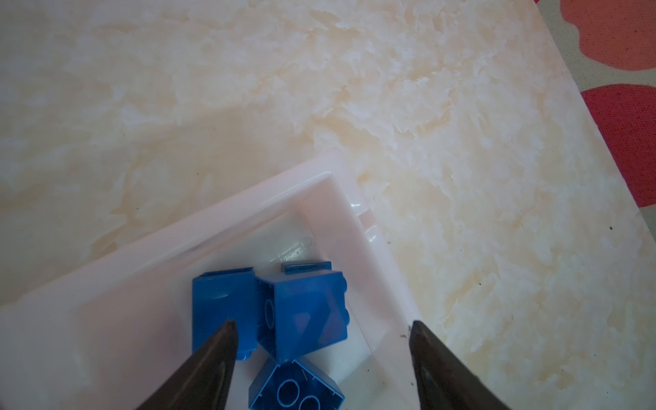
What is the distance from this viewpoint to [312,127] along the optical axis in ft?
0.63

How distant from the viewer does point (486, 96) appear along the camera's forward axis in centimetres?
25.9

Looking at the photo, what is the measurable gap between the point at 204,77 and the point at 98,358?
0.17m

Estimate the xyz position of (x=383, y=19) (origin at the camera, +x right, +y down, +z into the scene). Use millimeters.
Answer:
(61, -173, 235)

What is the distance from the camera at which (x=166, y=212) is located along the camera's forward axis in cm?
15.2

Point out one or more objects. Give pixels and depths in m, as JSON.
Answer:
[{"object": "bin", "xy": [352, 220], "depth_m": 0.106}]

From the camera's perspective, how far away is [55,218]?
13.6 cm

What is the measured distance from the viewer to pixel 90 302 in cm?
7.4

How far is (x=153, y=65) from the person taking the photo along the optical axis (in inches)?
6.52

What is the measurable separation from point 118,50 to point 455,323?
32.9 cm

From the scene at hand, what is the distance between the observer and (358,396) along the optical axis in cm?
16.5

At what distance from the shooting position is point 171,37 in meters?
0.17

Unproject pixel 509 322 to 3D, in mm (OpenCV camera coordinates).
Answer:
(177, 108, 217)

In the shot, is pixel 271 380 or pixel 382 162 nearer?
pixel 271 380

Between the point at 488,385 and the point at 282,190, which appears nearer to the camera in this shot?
the point at 282,190

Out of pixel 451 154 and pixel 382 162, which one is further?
pixel 451 154

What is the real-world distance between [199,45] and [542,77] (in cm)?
39.8

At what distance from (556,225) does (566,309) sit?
82 mm
